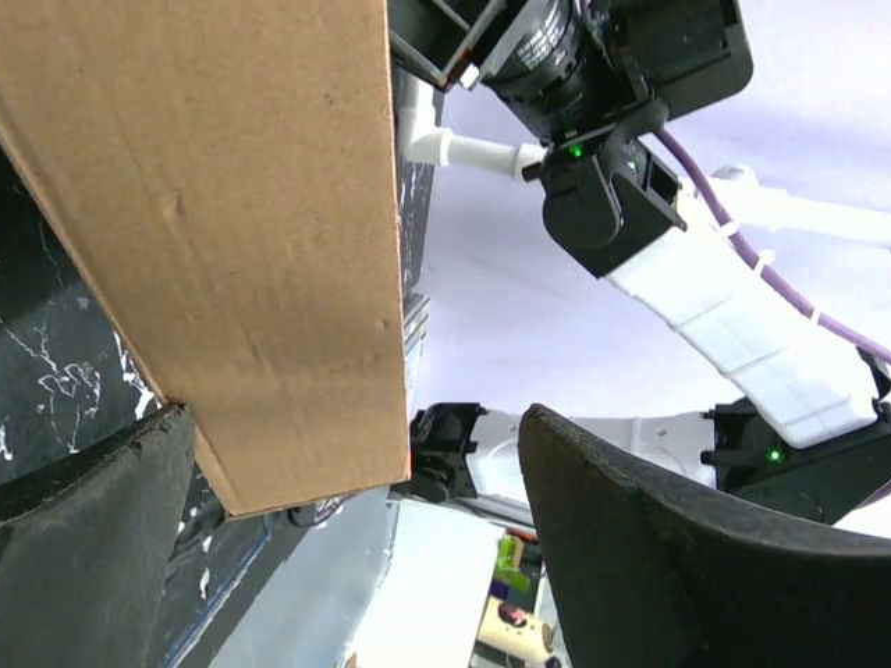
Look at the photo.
Estimate the camera's range to the box at 188,117. (in metres)
I'd say 0.096 metres.

Looking at the gripper, is the box at 188,117 off to its left or its right?
Hmm, left.

